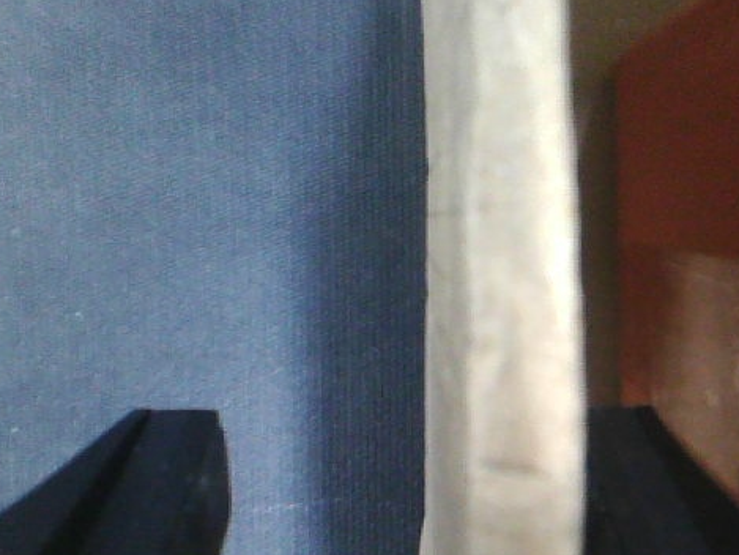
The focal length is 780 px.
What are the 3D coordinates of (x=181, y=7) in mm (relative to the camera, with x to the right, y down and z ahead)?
(-57, -82, 235)

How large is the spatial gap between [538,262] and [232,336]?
180 millimetres

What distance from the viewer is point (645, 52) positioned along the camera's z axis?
192 millimetres

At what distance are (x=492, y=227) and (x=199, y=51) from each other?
0.598ft

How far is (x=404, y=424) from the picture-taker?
247 millimetres

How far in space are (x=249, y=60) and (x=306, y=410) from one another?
4.35 inches

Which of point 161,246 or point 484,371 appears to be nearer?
point 484,371

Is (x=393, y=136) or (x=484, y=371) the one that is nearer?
(x=484, y=371)

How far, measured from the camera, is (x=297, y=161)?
242 millimetres

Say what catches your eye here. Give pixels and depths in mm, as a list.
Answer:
- pale cardboard box wall (498, 289): 79 mm

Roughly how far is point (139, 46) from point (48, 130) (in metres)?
0.037

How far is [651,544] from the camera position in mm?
82

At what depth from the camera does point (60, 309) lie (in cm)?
24.1

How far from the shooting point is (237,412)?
0.248 meters

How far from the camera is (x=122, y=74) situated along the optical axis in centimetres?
23.6

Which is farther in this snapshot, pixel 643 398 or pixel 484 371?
pixel 643 398

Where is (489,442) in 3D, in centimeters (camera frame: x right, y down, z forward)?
(1.2, 1.7, 8.2)

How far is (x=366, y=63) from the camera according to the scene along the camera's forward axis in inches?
9.38
